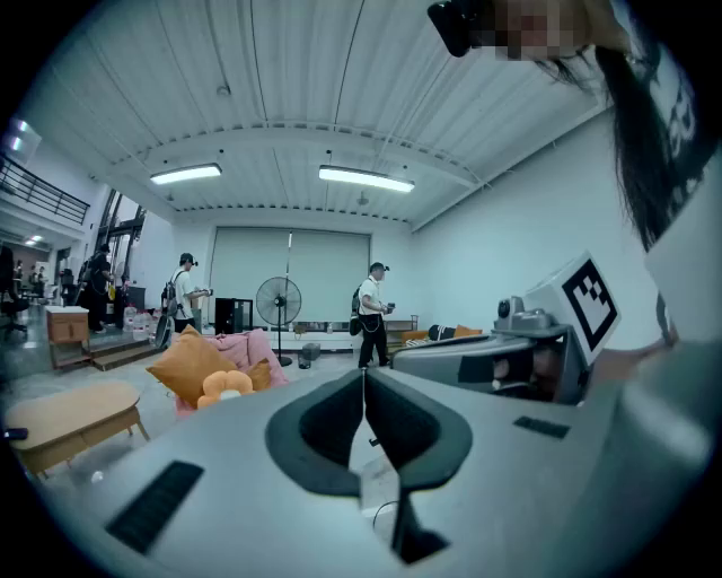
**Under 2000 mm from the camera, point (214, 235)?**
no

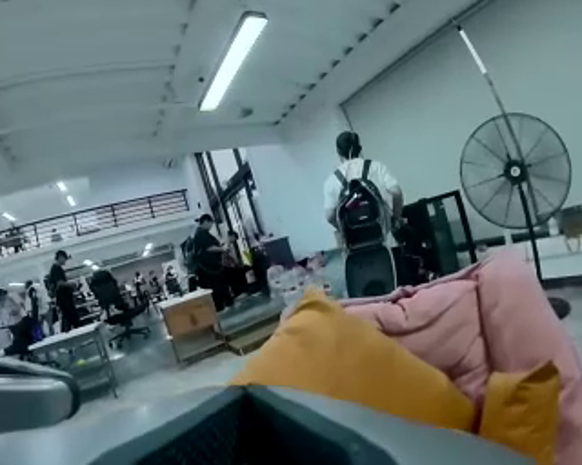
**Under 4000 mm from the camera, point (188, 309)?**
yes

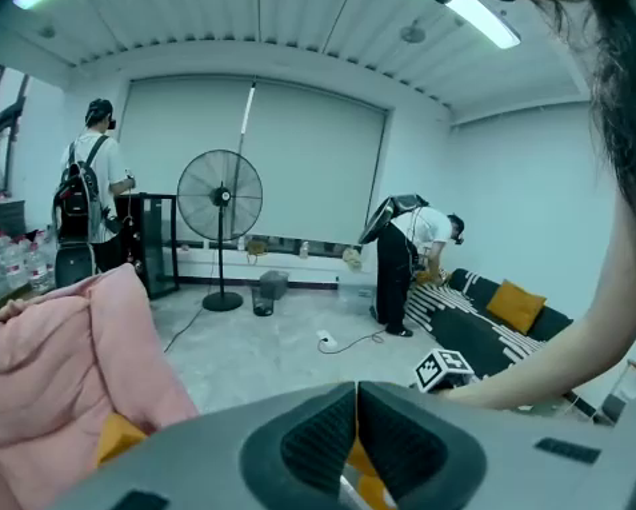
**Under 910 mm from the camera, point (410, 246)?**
no

